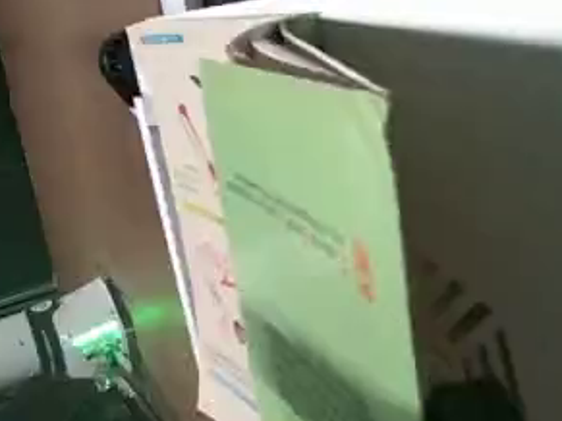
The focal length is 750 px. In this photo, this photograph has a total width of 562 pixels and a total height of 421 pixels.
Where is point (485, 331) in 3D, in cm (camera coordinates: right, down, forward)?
(6.5, 3.8, 23.8)

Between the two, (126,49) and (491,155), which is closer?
(491,155)

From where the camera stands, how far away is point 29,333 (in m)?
1.280

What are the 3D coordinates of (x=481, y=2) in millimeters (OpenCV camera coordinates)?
(54, -55, 194)

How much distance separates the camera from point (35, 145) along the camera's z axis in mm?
1683

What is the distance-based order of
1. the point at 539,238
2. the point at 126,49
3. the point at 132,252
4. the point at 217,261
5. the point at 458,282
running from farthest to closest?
the point at 132,252
the point at 126,49
the point at 217,261
the point at 458,282
the point at 539,238

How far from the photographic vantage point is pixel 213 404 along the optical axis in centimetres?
47.5

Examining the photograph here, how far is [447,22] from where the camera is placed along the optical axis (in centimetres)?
20.9

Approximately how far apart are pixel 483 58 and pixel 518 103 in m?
0.017

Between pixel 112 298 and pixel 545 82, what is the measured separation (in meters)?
1.206

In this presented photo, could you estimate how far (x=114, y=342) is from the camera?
4.255 feet

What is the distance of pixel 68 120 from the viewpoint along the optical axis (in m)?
1.308

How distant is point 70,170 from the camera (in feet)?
4.627

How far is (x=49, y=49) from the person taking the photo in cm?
128.2

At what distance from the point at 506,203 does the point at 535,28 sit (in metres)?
0.052

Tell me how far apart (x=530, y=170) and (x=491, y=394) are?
0.271ft
